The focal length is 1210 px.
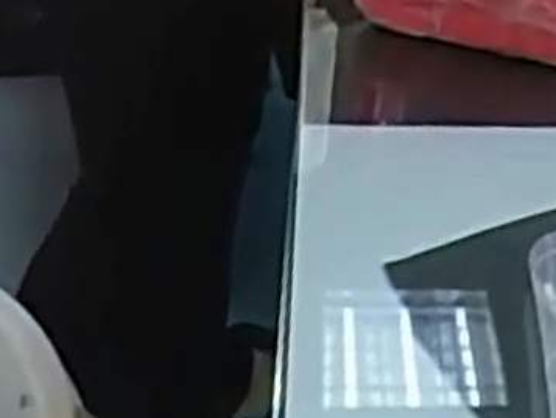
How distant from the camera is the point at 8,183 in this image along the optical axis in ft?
4.693

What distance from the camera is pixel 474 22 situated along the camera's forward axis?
0.617 meters

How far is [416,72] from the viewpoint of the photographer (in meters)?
0.660

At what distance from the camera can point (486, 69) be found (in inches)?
24.80

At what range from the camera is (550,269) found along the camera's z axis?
0.433 metres

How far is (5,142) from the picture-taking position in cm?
139.3

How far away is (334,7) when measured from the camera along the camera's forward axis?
1304 mm

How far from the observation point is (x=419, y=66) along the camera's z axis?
25.79 inches

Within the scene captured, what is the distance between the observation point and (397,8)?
2.068 ft

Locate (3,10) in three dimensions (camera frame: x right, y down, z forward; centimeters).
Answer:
(-28.1, -20.6, 128.6)

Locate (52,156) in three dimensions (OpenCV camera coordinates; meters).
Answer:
(-0.244, -0.058, 1.362)

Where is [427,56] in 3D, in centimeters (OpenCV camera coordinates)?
(8.0, -8.2, 64.6)
